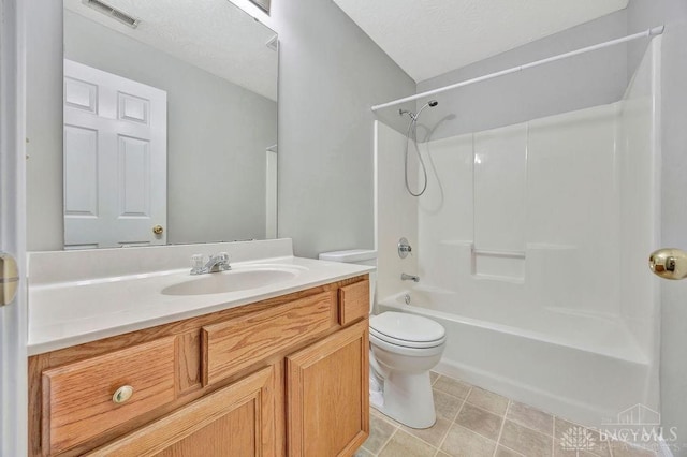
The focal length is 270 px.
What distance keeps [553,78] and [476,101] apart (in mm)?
509

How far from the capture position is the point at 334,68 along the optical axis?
168 cm

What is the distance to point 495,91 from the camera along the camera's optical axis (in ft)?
7.10

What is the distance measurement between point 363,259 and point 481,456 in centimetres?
104

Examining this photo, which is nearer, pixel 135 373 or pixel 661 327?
pixel 135 373

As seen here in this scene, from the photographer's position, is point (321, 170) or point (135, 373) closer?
point (135, 373)

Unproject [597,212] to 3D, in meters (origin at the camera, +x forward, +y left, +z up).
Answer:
(1.79, -1.68, 0.10)

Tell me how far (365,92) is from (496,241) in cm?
152

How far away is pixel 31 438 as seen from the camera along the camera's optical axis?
0.40 meters

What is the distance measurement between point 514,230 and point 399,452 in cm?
168

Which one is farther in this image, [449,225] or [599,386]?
[449,225]

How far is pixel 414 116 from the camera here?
2451 millimetres

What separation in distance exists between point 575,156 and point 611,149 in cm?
18

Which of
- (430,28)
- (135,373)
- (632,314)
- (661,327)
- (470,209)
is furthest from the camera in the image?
(470,209)

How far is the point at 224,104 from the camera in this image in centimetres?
120

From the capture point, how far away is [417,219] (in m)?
2.51

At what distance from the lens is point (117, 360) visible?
1.57 feet

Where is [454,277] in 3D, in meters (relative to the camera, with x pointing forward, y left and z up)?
(2.29, -0.94, -0.41)

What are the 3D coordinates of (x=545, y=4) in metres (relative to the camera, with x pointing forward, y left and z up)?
(1.65, -1.24, 1.37)

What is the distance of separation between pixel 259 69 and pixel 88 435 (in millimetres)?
1416

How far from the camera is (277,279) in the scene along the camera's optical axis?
1.08 meters

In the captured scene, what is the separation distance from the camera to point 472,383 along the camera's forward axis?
66.2 inches

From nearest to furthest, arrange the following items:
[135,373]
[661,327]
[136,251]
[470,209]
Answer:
1. [135,373]
2. [136,251]
3. [661,327]
4. [470,209]
